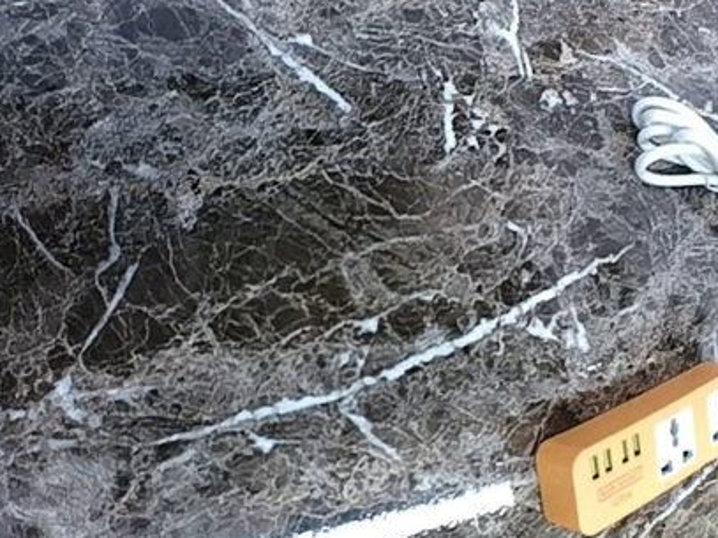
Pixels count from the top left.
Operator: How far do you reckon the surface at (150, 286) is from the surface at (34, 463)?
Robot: I get 3.6 inches.
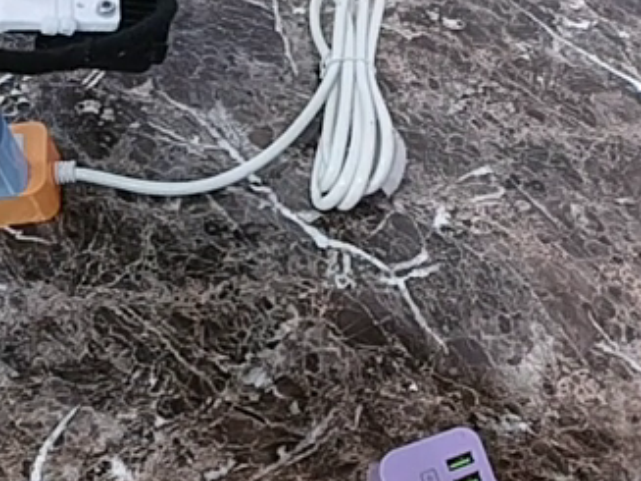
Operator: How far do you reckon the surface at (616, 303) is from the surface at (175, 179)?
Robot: I get 10.3 inches.
